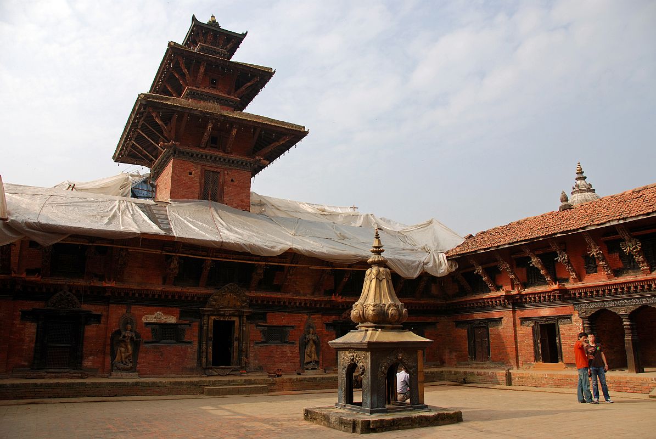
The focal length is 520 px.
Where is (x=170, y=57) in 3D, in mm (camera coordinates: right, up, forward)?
(-6473, 6642, 21328)

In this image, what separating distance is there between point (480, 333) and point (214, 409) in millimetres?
11711

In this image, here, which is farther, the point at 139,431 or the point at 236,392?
the point at 236,392

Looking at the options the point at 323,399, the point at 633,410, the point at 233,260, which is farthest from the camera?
the point at 233,260

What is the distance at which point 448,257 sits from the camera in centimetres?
2009

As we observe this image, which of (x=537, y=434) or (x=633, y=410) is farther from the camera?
(x=633, y=410)

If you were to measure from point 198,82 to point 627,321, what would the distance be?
1789 cm

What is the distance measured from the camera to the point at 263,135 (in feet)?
68.3

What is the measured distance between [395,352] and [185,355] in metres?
9.56

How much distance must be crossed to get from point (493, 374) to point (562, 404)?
19.6ft

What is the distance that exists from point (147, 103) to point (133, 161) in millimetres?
6281

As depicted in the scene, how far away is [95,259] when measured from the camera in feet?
52.4

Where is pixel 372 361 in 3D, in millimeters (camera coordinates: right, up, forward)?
(760, -2435, 8875)

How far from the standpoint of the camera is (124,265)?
15906 millimetres

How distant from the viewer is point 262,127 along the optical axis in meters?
19.8

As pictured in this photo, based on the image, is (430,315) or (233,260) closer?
(233,260)

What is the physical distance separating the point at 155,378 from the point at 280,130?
1000 centimetres

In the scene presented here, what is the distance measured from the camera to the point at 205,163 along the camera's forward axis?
2000 cm

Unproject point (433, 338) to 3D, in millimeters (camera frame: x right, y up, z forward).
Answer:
(4349, -4904, 21422)

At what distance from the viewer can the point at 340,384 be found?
377 inches

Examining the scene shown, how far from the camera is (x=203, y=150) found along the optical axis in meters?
19.9

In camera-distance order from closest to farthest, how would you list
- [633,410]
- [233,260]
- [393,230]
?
[633,410] → [233,260] → [393,230]

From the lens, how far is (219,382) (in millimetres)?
15594
